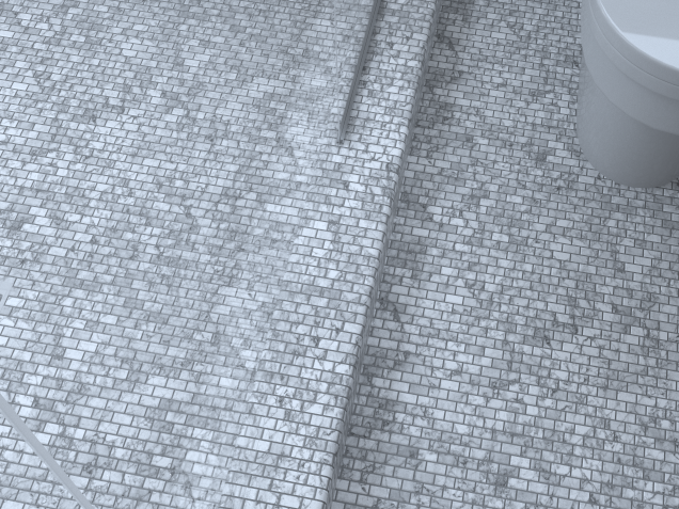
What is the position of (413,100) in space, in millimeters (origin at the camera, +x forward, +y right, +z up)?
(1718, 136, 281)

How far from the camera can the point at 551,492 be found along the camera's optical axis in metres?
1.44

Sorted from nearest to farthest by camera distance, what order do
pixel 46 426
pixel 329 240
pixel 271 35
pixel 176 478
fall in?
pixel 329 240
pixel 176 478
pixel 46 426
pixel 271 35

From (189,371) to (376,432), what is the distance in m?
0.39

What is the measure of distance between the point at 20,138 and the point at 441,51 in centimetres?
96

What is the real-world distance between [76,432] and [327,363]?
1.99 ft

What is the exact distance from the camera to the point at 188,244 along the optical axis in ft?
5.85

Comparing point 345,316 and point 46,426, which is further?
point 46,426

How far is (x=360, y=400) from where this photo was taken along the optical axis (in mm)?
1530

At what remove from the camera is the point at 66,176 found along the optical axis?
203cm

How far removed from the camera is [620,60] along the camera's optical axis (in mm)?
1337

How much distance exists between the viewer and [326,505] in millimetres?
1351

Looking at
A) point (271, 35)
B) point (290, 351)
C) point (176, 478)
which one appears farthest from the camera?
point (271, 35)

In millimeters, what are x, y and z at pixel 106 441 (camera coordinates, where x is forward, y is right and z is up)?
(1743, -420, -337)

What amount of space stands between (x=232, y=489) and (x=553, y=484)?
616 millimetres

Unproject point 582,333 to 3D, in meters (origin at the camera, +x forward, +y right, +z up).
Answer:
(1.58, 0.41, -0.13)

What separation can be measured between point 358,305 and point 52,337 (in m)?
0.73

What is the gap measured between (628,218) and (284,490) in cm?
80

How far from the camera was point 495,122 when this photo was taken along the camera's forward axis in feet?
5.96

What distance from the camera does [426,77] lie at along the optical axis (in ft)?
6.17

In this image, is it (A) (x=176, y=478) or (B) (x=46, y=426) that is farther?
(B) (x=46, y=426)

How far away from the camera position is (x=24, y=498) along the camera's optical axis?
1838 millimetres

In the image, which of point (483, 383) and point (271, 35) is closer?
point (483, 383)
